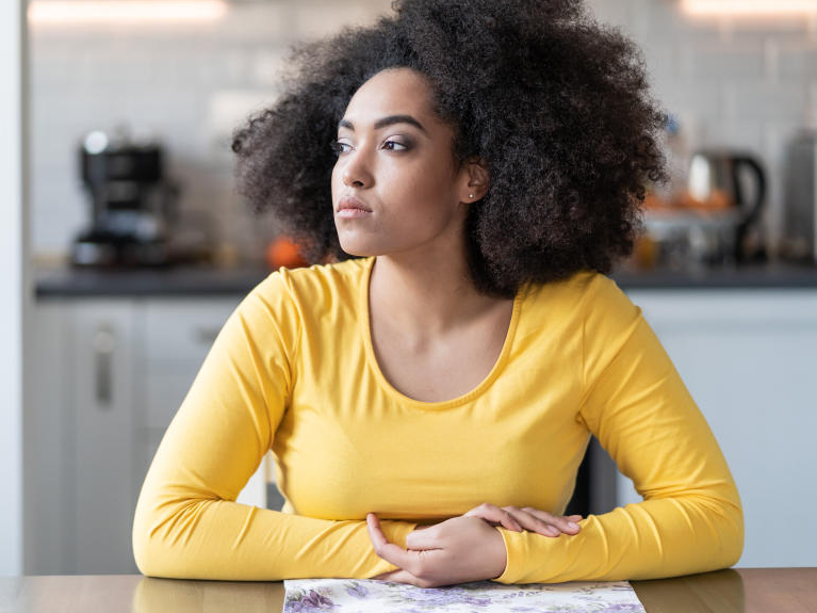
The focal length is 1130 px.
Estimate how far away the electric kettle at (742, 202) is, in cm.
328.1
